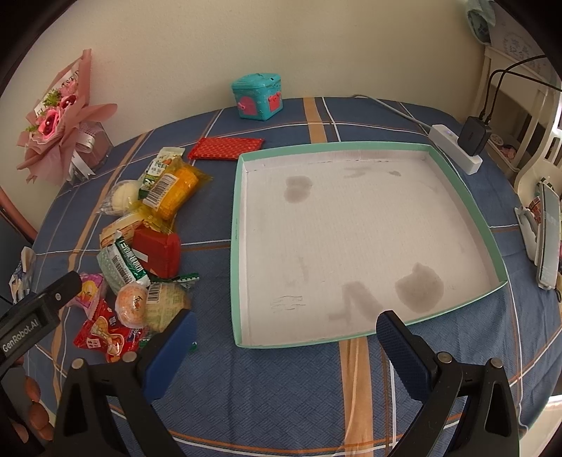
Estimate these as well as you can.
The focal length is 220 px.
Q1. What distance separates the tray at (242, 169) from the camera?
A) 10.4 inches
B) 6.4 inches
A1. A

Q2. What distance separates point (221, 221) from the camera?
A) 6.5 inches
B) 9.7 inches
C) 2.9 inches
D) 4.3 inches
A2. B

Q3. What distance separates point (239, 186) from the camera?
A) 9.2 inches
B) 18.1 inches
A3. A

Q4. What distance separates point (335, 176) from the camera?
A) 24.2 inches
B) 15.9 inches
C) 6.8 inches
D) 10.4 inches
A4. D

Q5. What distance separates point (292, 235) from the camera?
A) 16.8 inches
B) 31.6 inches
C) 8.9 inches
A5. C

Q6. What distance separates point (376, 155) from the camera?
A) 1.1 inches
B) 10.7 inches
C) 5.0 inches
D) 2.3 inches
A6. B

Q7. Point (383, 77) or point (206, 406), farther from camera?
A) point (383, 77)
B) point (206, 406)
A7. A

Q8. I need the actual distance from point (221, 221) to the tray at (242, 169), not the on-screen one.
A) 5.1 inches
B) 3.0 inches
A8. B

